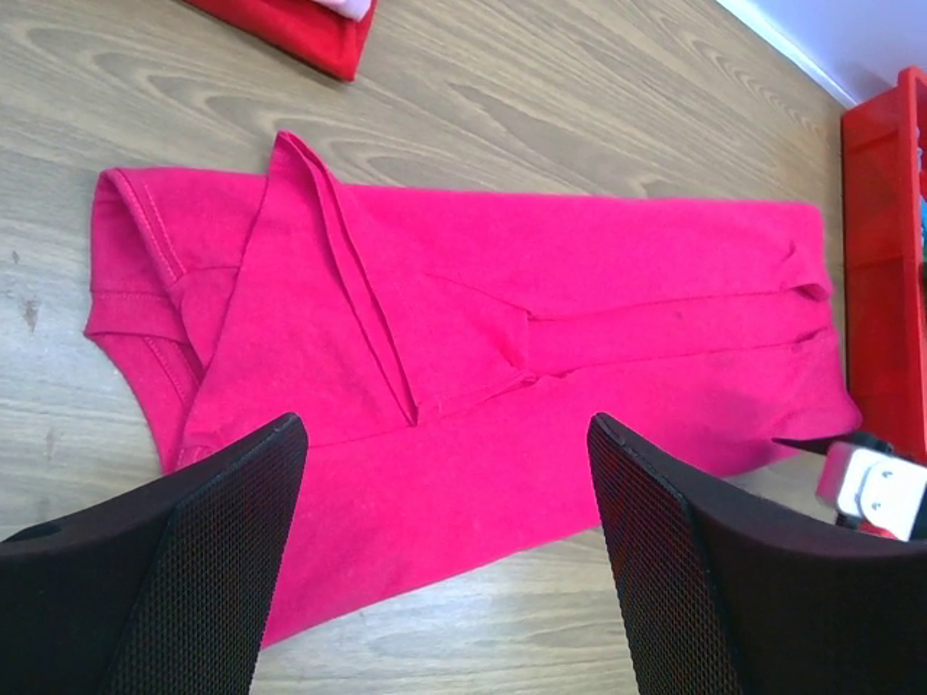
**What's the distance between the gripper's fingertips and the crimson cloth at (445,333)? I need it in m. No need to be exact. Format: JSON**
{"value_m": 0.20}

